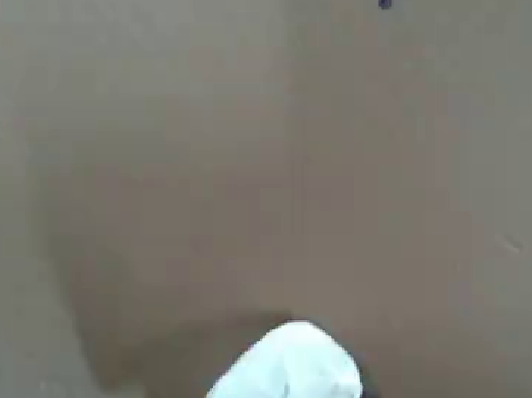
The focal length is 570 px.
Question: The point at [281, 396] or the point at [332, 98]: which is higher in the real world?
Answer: the point at [281, 396]

